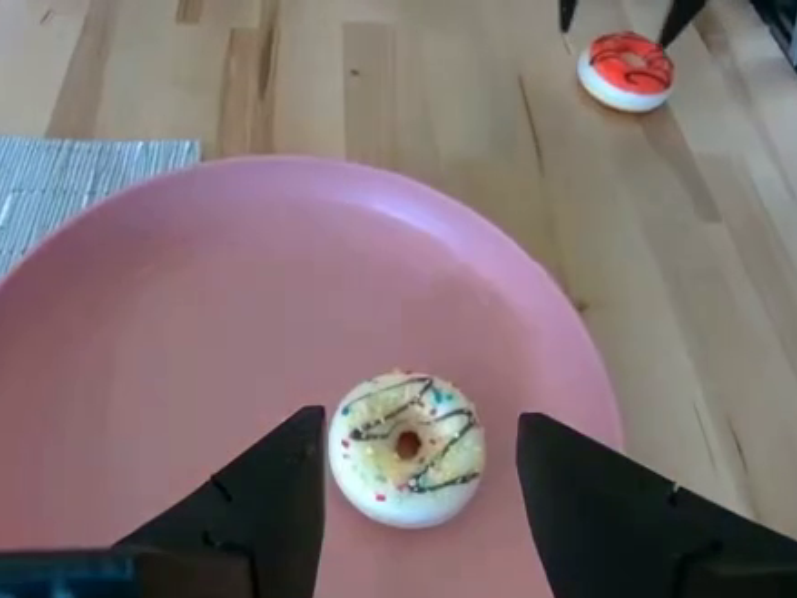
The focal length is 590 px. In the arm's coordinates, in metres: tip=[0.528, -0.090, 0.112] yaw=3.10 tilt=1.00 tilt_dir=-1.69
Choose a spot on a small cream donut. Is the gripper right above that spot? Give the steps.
Small cream donut: pixel (409, 448)
Spot straight below the gripper: (377, 563)
Gap right in the image: about 0.007 m
Gap up in the image: about 0.027 m
Image right, in the arm's axes = (cos(yaw), sin(yaw)) = (cos(3.10), sin(3.10)) = (-0.999, 0.042)
Image up, in the arm's axes = (-sin(yaw), cos(yaw)) = (-0.042, -0.999)
Move = gap right * image right + gap up * image up = 0.007 * (-0.999, 0.042) + 0.027 * (-0.042, -0.999) = (-0.008, -0.027) m
New position = tip + move = (0.528, -0.090) + (-0.008, -0.027) = (0.520, -0.117) m
Length of the move = sqrt((-0.008)^2 + (-0.027)^2) = 0.028 m
Lined up (within 0.02 m)? 0.028 >= 0.02, so no
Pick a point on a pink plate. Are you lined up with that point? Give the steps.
Pink plate: pixel (118, 346)
Spot straight below the gripper: (377, 563)
Gap right in the image: about -0.089 m
Gap up in the image: about 0.064 m
Image right, in the arm's axes = (cos(yaw), sin(yaw)) = (cos(3.10), sin(3.10)) = (-0.999, 0.042)
Image up, in the arm's axes = (-sin(yaw), cos(yaw)) = (-0.042, -0.999)
Move = gap right * image right + gap up * image up = -0.089 * (-0.999, 0.042) + 0.064 * (-0.042, -0.999) = (0.086, -0.068) m
New position = tip + move = (0.528, -0.090) + (0.086, -0.068) = (0.614, -0.158) m
Length of the move = sqrt(0.086^2 + (-0.068)^2) = 0.110 m
Lined up (within 0.02 m)? 0.110 >= 0.02, so no
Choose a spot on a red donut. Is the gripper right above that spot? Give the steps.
Red donut: pixel (627, 71)
Spot straight below the gripper: (377, 563)
Gap right in the image: about 0.125 m
Gap up in the image: about 0.239 m
Image right, in the arm's axes = (cos(yaw), sin(yaw)) = (cos(3.10), sin(3.10)) = (-0.999, 0.042)
Image up, in the arm's axes = (-sin(yaw), cos(yaw)) = (-0.042, -0.999)
Move = gap right * image right + gap up * image up = 0.125 * (-0.999, 0.042) + 0.239 * (-0.042, -0.999) = (-0.135, -0.234) m
New position = tip + move = (0.528, -0.090) + (-0.135, -0.234) = (0.393, -0.324) m
Length of the move = sqrt((-0.135)^2 + (-0.234)^2) = 0.270 m
Lined up (within 0.02 m)? 0.270 >= 0.02, so no
